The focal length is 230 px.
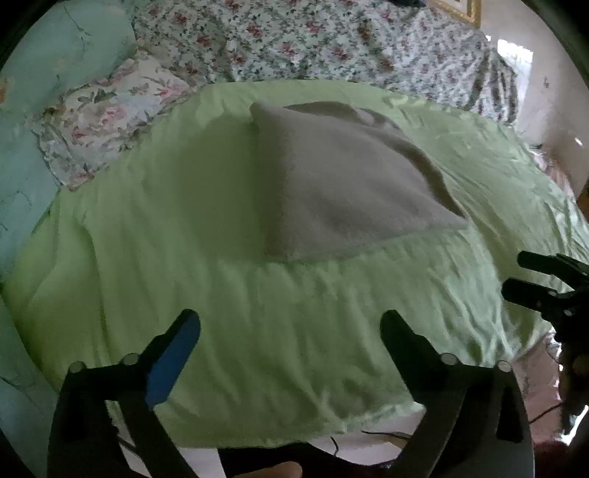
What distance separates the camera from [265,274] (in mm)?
203

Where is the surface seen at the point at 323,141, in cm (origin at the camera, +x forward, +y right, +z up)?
(24.5, 3.8, 12.2)

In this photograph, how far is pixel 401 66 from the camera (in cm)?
45.8

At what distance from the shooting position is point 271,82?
488mm

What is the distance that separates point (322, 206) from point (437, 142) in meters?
0.39

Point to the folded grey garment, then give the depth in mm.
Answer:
(341, 190), 206 mm

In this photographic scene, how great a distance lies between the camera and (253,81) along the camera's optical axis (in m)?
0.51

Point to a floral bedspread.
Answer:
(331, 40)

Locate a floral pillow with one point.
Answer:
(106, 118)

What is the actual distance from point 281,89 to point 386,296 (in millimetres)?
527

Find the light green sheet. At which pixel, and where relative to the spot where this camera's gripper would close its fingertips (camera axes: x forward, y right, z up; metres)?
(257,311), offset (0.053, -0.027, -0.021)

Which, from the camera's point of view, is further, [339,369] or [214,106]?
[214,106]

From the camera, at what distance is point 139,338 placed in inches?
6.55

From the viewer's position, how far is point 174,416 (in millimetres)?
130

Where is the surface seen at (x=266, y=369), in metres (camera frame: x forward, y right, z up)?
(0.158, -0.019, -0.097)

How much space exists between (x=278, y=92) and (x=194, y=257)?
45.5cm

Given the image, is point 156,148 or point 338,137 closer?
point 338,137

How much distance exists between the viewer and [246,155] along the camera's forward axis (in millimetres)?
318

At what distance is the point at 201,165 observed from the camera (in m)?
0.31

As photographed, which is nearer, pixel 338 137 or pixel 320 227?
pixel 320 227

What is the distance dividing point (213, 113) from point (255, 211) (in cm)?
30.8
